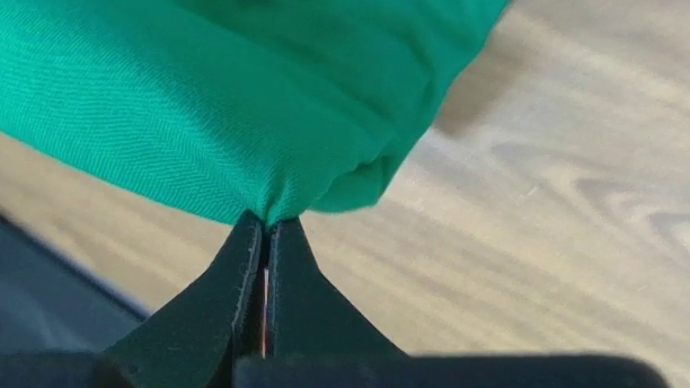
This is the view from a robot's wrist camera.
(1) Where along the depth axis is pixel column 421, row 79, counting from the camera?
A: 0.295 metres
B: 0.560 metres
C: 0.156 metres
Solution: A
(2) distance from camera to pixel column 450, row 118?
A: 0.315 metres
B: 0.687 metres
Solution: A
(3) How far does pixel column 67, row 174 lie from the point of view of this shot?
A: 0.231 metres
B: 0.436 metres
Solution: B
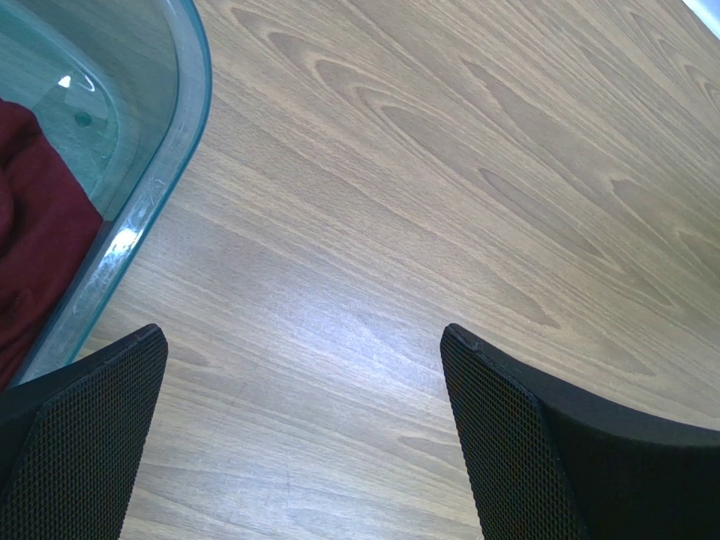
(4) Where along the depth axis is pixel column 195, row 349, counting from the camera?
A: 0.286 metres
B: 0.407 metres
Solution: A
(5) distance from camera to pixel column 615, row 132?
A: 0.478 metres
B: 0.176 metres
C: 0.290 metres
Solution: A
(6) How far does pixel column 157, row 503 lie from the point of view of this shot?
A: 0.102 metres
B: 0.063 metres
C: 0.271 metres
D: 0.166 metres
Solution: C
